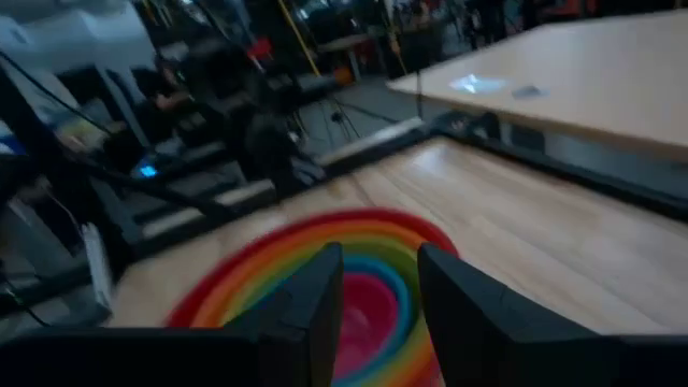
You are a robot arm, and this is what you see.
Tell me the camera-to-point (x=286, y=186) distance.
75.8 centimetres
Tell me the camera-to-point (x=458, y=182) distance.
59.0 centimetres
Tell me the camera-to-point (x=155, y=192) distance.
68.2 centimetres
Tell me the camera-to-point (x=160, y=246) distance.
71.9 centimetres
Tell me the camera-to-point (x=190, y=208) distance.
73.2 centimetres
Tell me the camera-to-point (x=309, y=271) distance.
8.3 centimetres
